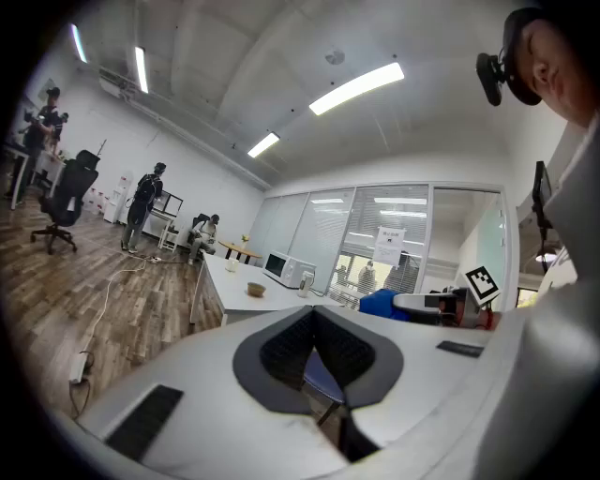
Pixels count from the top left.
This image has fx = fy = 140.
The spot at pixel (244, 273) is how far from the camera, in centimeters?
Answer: roughly 111 cm
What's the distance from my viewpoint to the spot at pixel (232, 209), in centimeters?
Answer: roughly 390 cm
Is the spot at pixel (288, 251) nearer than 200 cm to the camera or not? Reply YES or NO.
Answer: NO
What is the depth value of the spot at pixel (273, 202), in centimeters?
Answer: roughly 398 cm
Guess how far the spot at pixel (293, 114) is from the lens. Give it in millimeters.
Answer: roughly 2457 mm
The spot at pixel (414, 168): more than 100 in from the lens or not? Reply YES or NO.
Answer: NO
